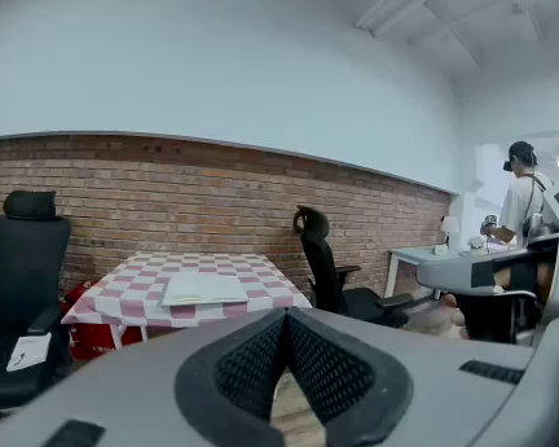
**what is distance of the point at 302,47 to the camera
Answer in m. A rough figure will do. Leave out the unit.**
1.08

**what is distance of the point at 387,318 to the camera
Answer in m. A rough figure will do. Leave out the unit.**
1.00

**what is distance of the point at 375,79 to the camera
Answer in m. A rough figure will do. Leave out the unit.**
1.31

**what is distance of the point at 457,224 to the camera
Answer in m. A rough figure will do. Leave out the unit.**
1.82

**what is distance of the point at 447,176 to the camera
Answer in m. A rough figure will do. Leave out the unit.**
1.79

